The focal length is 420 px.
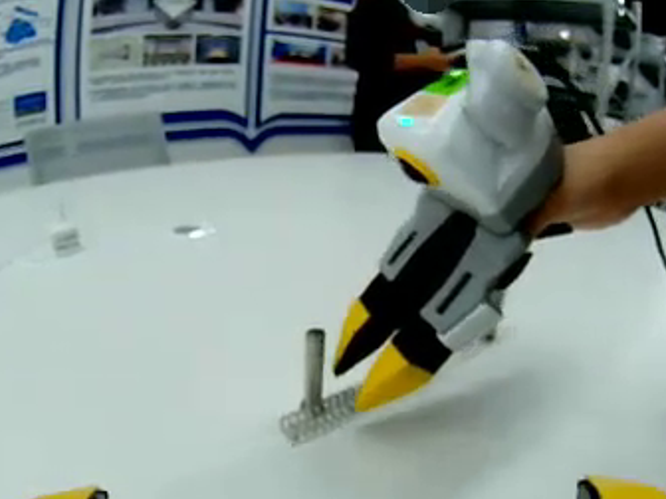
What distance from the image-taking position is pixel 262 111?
2352 mm

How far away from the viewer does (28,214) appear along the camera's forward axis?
631 millimetres

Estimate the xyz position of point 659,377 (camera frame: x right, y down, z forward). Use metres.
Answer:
(0.308, 0.110, 0.294)

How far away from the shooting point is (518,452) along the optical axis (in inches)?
8.73

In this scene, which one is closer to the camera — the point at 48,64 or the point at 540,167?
the point at 540,167

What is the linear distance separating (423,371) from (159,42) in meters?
2.228

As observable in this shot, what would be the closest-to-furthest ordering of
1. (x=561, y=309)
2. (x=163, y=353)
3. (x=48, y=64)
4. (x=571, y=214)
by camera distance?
(x=571, y=214), (x=163, y=353), (x=561, y=309), (x=48, y=64)

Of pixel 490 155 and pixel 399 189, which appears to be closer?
pixel 490 155

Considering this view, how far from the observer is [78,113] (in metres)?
1.758

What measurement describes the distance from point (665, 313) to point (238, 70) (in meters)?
2.273

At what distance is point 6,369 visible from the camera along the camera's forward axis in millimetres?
249

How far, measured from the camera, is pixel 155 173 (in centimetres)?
96.4

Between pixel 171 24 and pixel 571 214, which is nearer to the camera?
pixel 571 214

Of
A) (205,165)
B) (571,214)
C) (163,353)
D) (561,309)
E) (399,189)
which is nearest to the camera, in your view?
(571,214)

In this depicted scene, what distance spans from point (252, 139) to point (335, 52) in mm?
776

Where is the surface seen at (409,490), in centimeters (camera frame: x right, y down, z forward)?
(4.1, 12.9, 19.6)

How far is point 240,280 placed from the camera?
42.7 cm

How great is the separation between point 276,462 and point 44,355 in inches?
8.46

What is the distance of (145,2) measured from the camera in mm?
1736

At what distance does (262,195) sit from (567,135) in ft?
6.394

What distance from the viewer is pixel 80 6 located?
5.073 ft

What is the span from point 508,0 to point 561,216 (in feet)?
9.108

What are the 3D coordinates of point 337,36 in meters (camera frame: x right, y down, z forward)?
(0.029, -1.354, 2.420)
